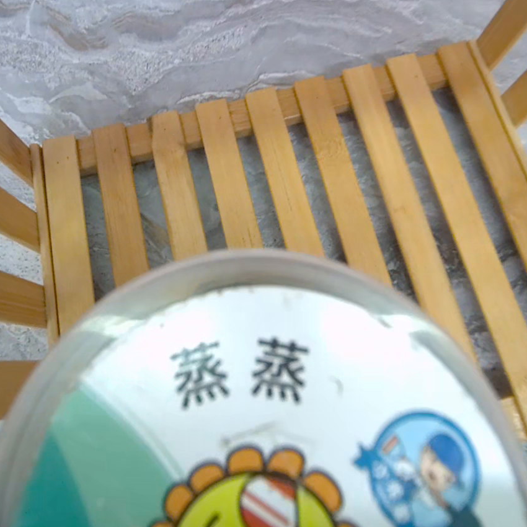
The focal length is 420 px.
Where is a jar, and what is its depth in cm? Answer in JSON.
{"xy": [263, 416], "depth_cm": 6.1}
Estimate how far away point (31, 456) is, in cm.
6.1
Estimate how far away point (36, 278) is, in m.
0.24
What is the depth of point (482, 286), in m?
0.22
